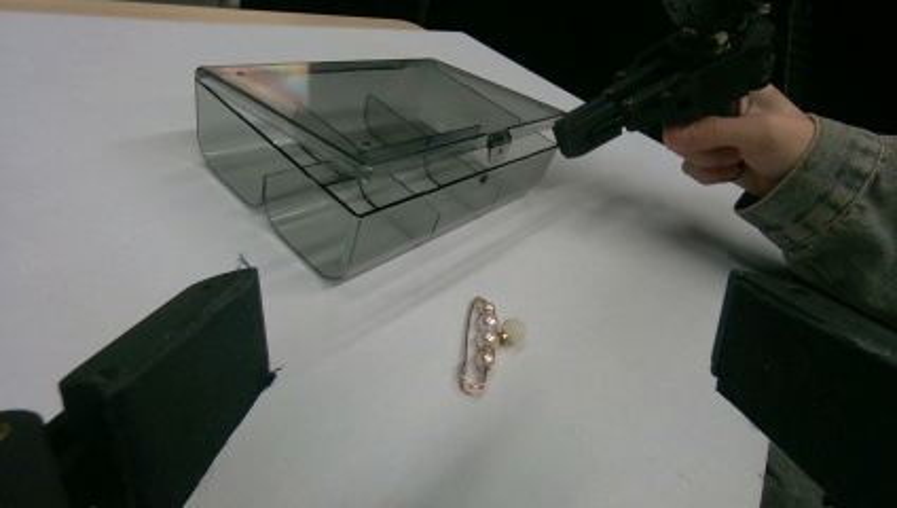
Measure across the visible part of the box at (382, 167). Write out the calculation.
Real size ≈ 20.1 cm
Opposite edges: (217, 173), (547, 163)
Apparent size = √((547 − 217)² + (173 − 163)²) = 330 px
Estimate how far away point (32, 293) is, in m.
0.163
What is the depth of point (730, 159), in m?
0.322
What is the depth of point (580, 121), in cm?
29.6
